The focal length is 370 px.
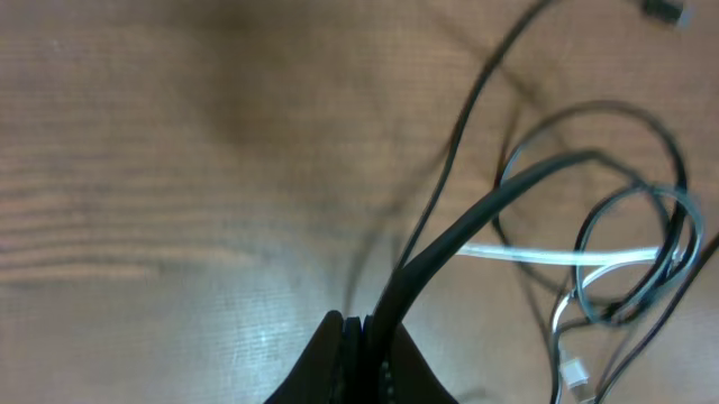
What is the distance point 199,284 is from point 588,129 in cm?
29.5

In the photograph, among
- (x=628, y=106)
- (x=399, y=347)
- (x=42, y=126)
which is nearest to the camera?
(x=399, y=347)

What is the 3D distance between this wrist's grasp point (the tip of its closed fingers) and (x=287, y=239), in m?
0.148

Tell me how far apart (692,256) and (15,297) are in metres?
0.483

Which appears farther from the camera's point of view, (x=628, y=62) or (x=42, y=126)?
(x=628, y=62)

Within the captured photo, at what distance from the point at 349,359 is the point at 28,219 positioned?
0.748ft

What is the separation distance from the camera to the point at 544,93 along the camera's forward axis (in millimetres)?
262

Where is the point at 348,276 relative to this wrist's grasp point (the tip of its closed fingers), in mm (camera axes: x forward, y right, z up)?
(149, -8, -16)

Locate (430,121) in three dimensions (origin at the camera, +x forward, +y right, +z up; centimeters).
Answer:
(24.7, 4.7, 5.5)

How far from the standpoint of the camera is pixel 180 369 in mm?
228

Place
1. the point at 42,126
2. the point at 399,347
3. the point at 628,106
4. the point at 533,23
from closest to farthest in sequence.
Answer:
the point at 399,347
the point at 42,126
the point at 533,23
the point at 628,106

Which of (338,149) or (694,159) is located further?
(694,159)

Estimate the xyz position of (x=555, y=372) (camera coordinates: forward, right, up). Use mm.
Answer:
(283, 152, -133)

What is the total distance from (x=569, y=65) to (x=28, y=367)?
40.2cm

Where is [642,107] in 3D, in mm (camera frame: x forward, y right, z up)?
(280, 217, 74)

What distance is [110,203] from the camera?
21.3 centimetres

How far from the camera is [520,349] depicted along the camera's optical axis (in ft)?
0.904

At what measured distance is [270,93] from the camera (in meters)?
0.226

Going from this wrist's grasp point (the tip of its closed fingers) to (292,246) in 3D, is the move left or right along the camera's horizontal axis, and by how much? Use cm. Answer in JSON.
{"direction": "left", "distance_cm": 4.4}

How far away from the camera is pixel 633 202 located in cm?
28.5

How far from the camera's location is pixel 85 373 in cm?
21.7

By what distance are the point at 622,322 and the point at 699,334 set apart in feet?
0.263

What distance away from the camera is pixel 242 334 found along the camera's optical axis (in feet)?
0.767

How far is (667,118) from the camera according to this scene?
28.6 centimetres

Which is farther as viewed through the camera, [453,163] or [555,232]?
[555,232]

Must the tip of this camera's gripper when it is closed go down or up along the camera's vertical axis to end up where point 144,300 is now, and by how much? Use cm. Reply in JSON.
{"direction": "down", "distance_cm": 2.6}

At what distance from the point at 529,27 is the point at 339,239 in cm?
20.0
